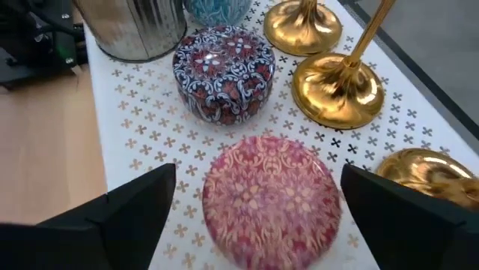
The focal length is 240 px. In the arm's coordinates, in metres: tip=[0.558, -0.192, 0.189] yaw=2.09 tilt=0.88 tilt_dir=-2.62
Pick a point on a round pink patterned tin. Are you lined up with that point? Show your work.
Round pink patterned tin: at (273, 199)
Going straight down, the gripper lands at: (261, 176)
Offset right in the picture ≈ 0.003 m
Offset up in the picture ≈ -0.013 m
Picture right, in the arm's axes = (cos(yaw), sin(yaw)) = (cos(2.09), sin(2.09)) = (-0.496, 0.868)
Picture up, in the arm's axes = (-sin(yaw), cos(yaw)) = (-0.868, -0.496)
Move = offset right · picture right + offset up · picture up = 0.003 · (-0.496, 0.868) + (-0.013) · (-0.868, -0.496) = (0.010, 0.009) m
Goal = tip + move = (0.558, -0.192) + (0.010, 0.009) = (0.568, -0.183) m
Length of the move = √(0.010² + 0.009²) = 0.013 m
Lined up (within 0.02 m)? 0.013 < 0.02, so yes
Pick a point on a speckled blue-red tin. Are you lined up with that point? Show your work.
Speckled blue-red tin: at (224, 71)
Going straight down, the gripper lands at: (261, 176)
Offset right in the picture ≈ -0.019 m
Offset up in the picture ≈ 0.060 m
Picture right, in the arm's axes = (cos(yaw), sin(yaw)) = (cos(2.09), sin(2.09)) = (-0.496, 0.868)
Picture up, in the arm's axes = (-sin(yaw), cos(yaw)) = (-0.868, -0.496)
Move = offset right · picture right + offset up · picture up = -0.019 · (-0.496, 0.868) + 0.060 · (-0.868, -0.496) = (-0.043, -0.046) m
Goal = tip + move = (0.558, -0.192) + (-0.043, -0.046) = (0.515, -0.238) m
Length of the move = √((-0.043)² + (-0.046)²) = 0.063 m
Lined up (within 0.02 m)? 0.063 ≥ 0.02, so no
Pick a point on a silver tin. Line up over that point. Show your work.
Silver tin: at (138, 27)
Going straight down, the gripper lands at: (261, 176)
Offset right in the picture ≈ -0.081 m
Offset up in the picture ≈ 0.111 m
Picture right, in the arm's axes = (cos(yaw), sin(yaw)) = (cos(2.09), sin(2.09)) = (-0.496, 0.868)
Picture up, in the arm's axes = (-sin(yaw), cos(yaw)) = (-0.868, -0.496)
Move = offset right · picture right + offset up · picture up = -0.081 · (-0.496, 0.868) + 0.111 · (-0.868, -0.496) = (-0.056, -0.125) m
Goal = tip + move = (0.558, -0.192) + (-0.056, -0.125) = (0.502, -0.317) m
Length of the move = √((-0.056)² + (-0.125)²) = 0.137 m
Lined up before the move (within 0.02 m)? 0.137 ≥ 0.02, so no
